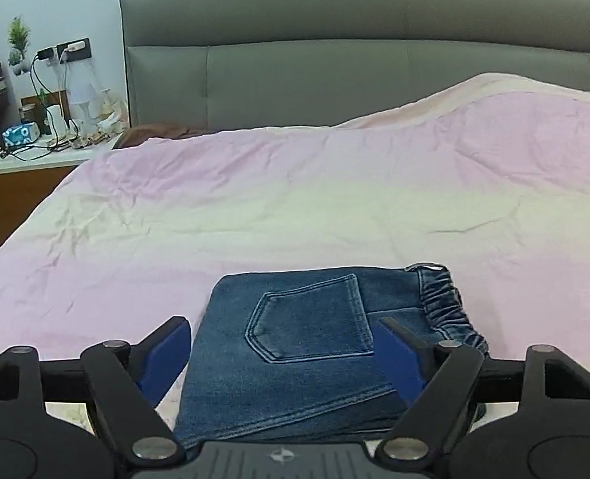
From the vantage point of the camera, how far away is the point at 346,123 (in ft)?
3.820

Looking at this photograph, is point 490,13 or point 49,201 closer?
point 49,201

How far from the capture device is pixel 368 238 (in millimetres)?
687

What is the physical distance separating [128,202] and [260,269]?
0.383 meters

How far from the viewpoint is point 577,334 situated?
0.471m

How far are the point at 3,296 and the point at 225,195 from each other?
1.545 feet

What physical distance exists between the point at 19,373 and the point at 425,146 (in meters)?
0.975

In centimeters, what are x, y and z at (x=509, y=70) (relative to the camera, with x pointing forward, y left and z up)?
(111.1, -66.8, 51.6)

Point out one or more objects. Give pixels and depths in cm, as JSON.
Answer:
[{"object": "pink floral bedspread", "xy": [337, 212], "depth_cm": 75.9}, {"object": "folded blue denim pants", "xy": [308, 344], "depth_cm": 47.3}]

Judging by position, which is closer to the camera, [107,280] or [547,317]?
[547,317]

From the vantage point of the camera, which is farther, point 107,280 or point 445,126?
point 445,126

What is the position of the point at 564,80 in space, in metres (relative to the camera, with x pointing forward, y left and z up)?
(1.077, -0.865, 0.498)

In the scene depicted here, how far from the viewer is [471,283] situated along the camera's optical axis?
23.13 inches

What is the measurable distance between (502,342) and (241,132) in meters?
0.791

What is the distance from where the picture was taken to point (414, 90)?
1.165m

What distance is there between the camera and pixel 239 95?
1.263m

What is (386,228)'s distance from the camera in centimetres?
71.0

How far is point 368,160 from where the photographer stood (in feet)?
2.979
